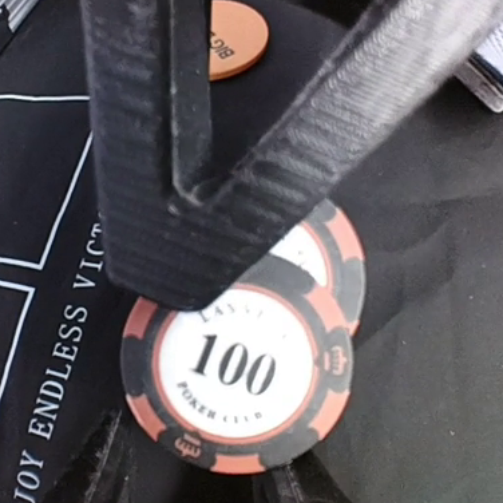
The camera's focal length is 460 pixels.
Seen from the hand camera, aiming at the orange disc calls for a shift up.
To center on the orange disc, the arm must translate right.
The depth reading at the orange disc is 17 cm.
